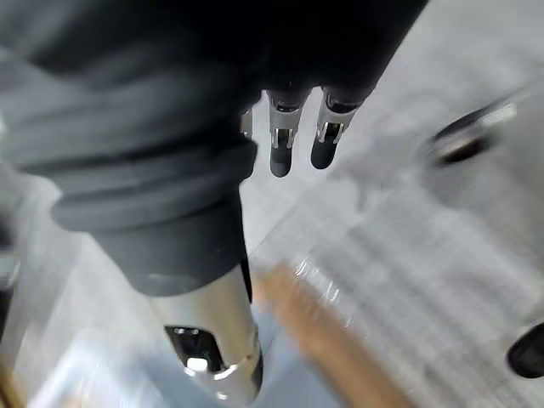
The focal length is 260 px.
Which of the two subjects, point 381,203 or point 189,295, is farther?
point 381,203

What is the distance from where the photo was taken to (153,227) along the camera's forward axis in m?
0.056

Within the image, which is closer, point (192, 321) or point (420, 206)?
point (192, 321)

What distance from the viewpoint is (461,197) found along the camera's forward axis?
441mm

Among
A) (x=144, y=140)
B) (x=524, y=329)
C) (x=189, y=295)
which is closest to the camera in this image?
(x=144, y=140)

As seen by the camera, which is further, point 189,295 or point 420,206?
point 420,206

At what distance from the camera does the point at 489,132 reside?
0.416m

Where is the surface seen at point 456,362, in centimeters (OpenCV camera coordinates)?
(34.9, 26.8, 46.2)

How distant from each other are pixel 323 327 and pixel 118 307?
75.9 centimetres

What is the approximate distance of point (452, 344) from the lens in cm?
46.3

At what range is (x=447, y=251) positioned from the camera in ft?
1.495

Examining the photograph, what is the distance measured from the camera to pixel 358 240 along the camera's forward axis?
517 mm

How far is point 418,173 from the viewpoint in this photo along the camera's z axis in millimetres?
466

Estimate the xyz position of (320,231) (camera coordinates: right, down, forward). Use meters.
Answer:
(0.122, 0.038, 0.548)

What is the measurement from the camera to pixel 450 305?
1.508ft

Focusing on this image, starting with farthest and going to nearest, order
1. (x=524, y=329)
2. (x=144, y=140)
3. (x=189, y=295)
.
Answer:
(x=524, y=329)
(x=189, y=295)
(x=144, y=140)

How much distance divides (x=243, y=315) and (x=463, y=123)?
0.520 meters

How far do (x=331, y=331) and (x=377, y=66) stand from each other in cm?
57.0

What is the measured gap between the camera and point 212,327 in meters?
0.077

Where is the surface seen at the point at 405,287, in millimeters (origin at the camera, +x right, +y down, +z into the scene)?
(269, 139, 488)

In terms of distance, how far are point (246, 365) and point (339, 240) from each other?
46.9 cm

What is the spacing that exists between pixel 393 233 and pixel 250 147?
1.644 ft

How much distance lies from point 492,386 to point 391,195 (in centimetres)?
37.5
